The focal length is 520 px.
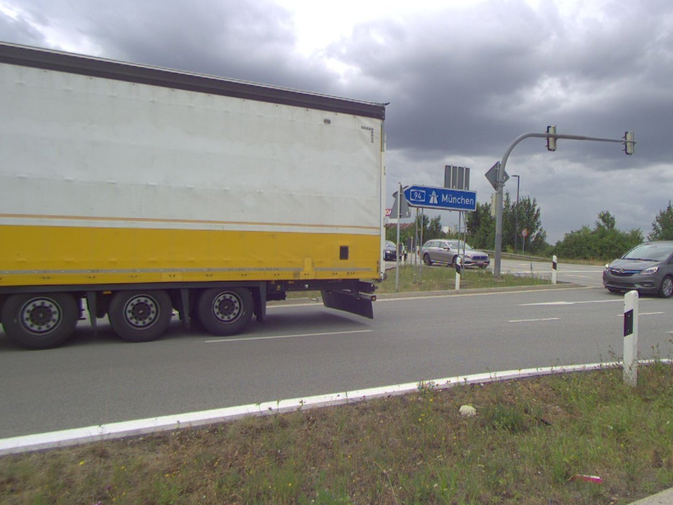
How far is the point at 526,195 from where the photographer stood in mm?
49812

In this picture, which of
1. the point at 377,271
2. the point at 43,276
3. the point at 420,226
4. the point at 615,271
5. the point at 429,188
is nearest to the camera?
the point at 43,276

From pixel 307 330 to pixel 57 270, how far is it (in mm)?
3821

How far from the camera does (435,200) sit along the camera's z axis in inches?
759

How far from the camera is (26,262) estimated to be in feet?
23.9

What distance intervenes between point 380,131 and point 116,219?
484 centimetres

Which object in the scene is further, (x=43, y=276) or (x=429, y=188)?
(x=429, y=188)

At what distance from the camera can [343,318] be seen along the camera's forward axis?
10116 millimetres

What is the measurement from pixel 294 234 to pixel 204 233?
1.52 metres

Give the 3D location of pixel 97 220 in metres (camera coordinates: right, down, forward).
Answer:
(-3.46, -0.45, 7.68)

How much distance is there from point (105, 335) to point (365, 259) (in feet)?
14.7

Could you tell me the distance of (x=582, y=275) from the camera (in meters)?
20.6

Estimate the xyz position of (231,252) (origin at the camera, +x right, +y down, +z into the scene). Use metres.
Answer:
(-1.70, 0.00, 8.53)

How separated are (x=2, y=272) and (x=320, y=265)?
15.4ft

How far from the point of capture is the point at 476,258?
26.9 metres

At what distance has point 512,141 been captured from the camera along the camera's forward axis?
2065 centimetres

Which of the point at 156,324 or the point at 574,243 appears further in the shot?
the point at 574,243

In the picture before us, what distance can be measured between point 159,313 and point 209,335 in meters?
0.81

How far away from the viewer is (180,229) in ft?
26.8

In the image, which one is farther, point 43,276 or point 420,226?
point 420,226

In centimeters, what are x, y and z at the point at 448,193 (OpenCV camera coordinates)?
(427, -214, 1950)

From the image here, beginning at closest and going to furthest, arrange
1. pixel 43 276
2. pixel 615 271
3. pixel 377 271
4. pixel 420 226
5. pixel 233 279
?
pixel 43 276 < pixel 233 279 < pixel 377 271 < pixel 615 271 < pixel 420 226

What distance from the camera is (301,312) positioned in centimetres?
1093
